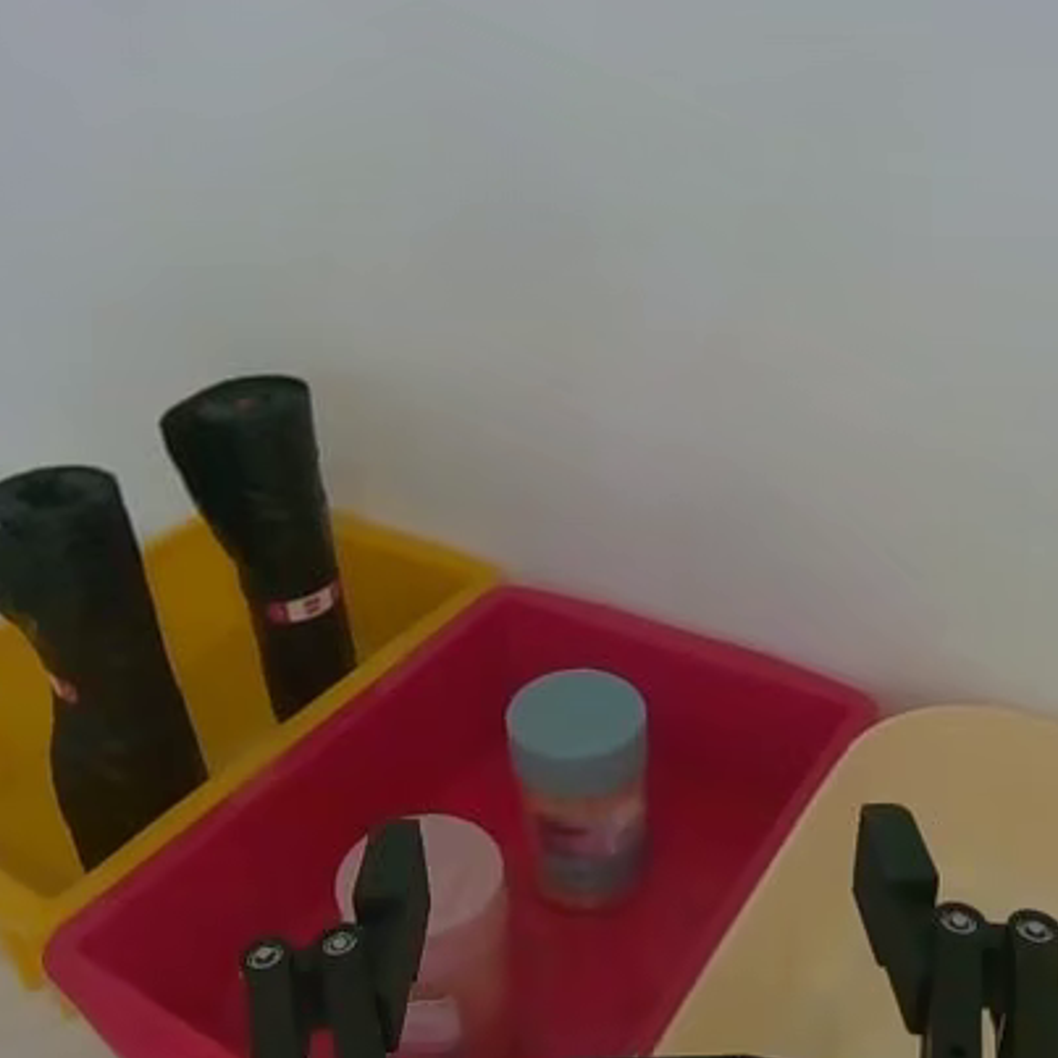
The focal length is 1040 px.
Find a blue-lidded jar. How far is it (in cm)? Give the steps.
Pixel: (576, 720)
Opposite edges: (577, 670), (577, 907)
Apparent size = 907 - 670 = 237 px
Physical size ≈ 8.8 cm
Depth = focal length × physical size / apparent size = 1040 × 8.8 / 237 = 38.6 cm
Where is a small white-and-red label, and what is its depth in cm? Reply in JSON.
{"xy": [308, 607], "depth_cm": 43.9}
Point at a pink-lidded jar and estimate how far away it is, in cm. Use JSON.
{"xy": [458, 1022], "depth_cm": 30.6}
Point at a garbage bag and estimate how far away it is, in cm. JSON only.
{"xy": [56, 560], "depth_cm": 32.4}
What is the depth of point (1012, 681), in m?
0.370
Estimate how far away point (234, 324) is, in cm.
49.4
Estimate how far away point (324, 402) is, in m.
0.490
